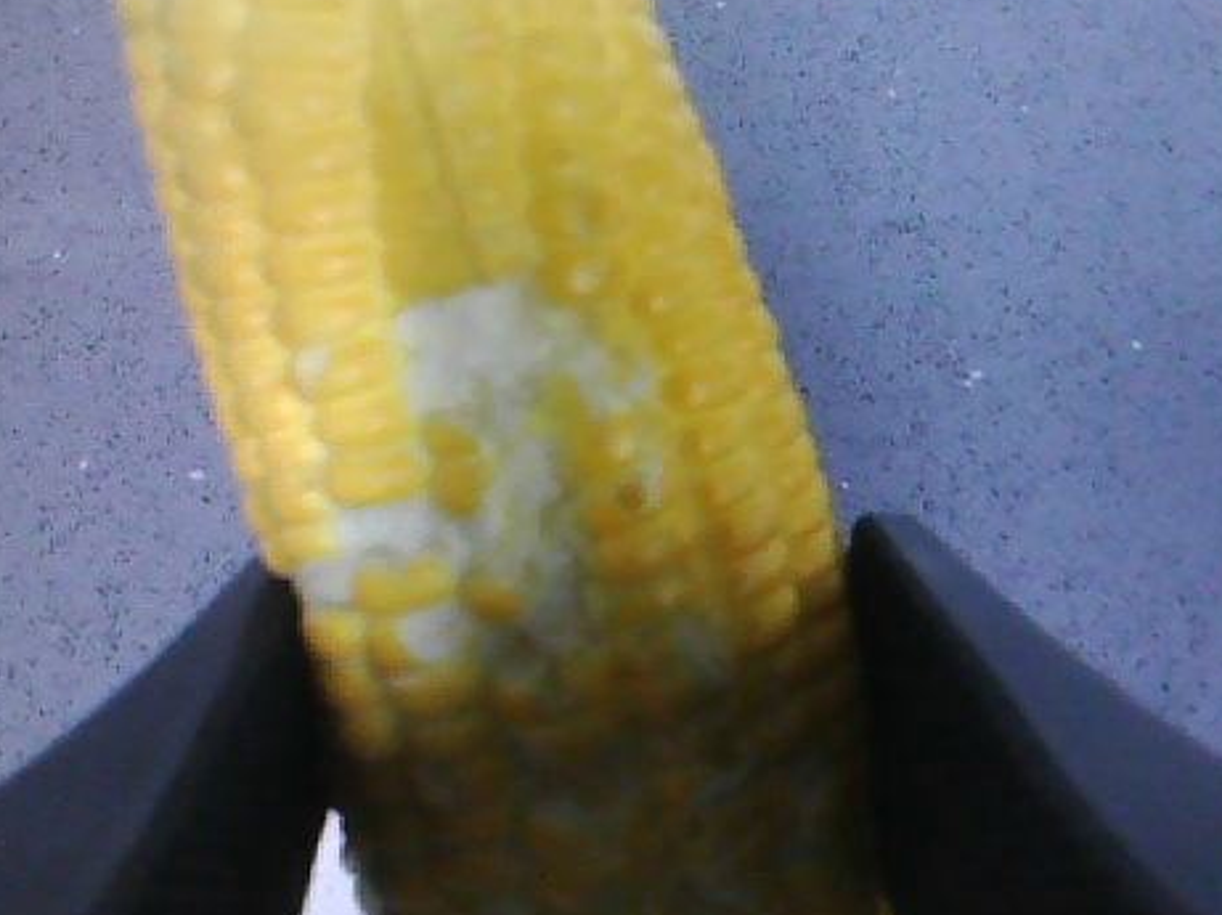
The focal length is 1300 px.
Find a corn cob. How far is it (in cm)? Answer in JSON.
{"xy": [462, 232], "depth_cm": 9.3}
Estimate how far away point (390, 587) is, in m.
0.097
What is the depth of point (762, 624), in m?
0.102
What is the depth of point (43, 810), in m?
0.077
